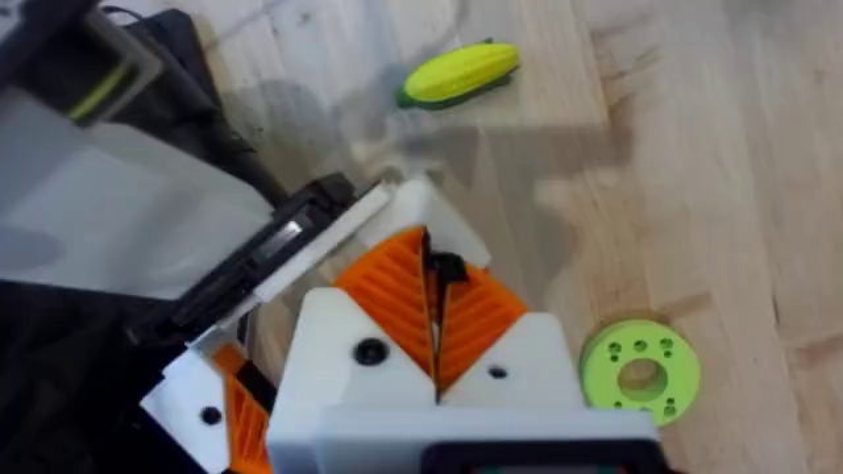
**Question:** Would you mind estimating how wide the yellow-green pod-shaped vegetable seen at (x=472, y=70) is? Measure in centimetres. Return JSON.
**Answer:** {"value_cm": 3.4}

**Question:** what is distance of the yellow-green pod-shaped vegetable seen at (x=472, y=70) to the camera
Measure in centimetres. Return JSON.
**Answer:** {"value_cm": 33.9}

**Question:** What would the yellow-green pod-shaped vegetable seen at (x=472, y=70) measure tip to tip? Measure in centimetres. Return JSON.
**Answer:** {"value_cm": 9.3}

